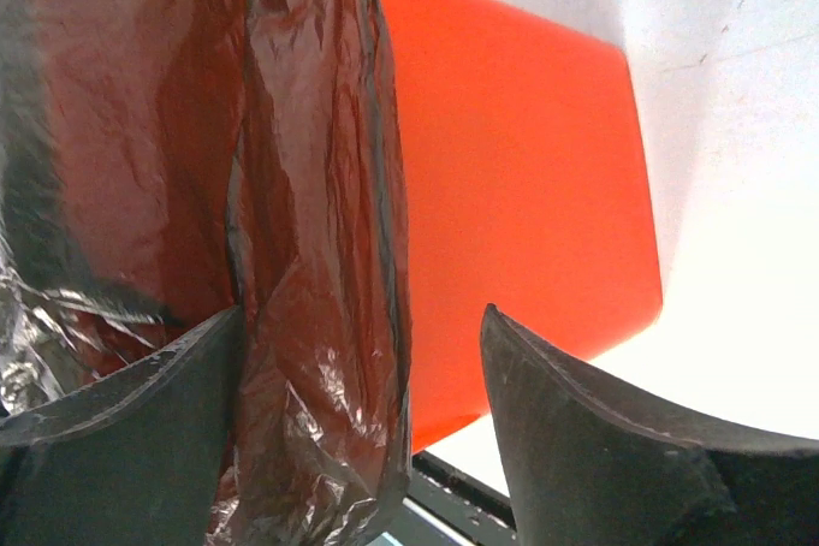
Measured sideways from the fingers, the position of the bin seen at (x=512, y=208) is 8.3 cm to the right.
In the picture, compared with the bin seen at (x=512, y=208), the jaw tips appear lower.
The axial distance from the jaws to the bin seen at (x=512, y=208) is 12.1 cm.
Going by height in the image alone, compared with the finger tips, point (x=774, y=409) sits lower.
